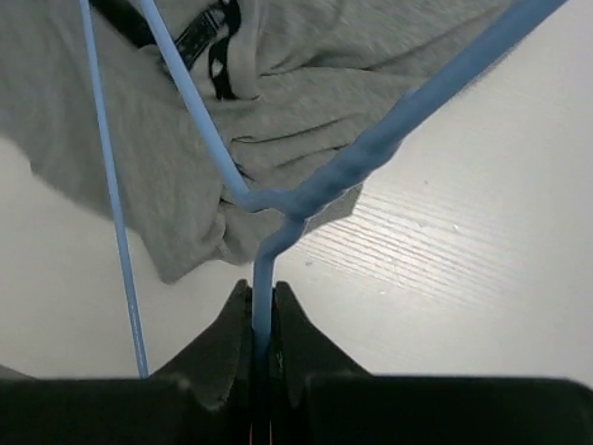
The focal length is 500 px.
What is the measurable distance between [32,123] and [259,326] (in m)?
0.275

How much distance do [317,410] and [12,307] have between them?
38.3cm

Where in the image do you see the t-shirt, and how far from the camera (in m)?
(387,19), 0.334 m

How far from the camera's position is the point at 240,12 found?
0.926 ft

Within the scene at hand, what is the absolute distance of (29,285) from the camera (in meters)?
0.351

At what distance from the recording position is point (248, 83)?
0.309 metres

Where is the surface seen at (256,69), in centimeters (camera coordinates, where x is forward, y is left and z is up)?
(33.8, 2.9, 10.5)

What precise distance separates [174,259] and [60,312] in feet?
0.311

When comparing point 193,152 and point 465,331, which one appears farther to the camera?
point 465,331

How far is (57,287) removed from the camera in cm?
35.2

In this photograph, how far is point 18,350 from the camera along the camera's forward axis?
348 millimetres

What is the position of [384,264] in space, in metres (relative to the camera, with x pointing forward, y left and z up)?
(0.364, -0.062, -0.030)

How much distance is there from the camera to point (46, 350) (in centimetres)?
34.9

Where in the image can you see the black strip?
(194, 32)

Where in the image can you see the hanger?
(425, 98)

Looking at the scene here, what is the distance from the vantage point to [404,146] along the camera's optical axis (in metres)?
0.370

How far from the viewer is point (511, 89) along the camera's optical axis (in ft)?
1.236

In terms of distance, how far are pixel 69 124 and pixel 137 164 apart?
0.051m

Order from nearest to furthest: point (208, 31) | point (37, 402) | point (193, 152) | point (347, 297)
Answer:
point (37, 402) < point (208, 31) < point (193, 152) < point (347, 297)

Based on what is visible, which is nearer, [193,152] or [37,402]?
[37,402]
